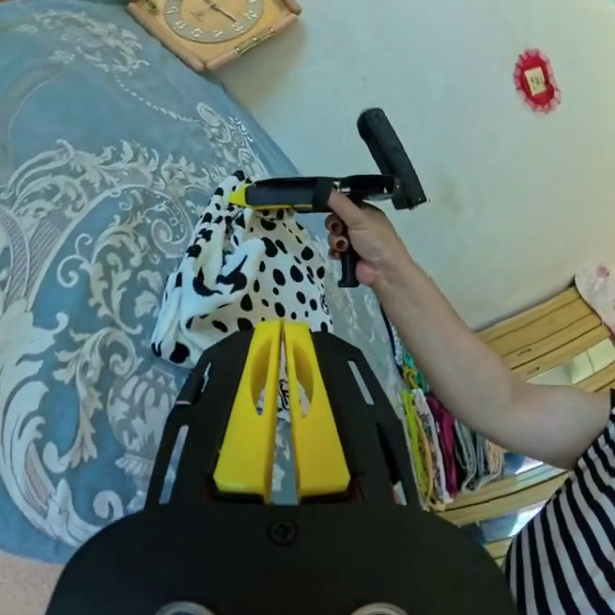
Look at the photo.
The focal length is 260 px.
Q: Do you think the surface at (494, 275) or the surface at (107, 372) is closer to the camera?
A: The surface at (107, 372).
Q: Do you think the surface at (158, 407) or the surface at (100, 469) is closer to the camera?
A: The surface at (100, 469).
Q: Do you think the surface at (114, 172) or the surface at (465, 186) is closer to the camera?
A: The surface at (114, 172).
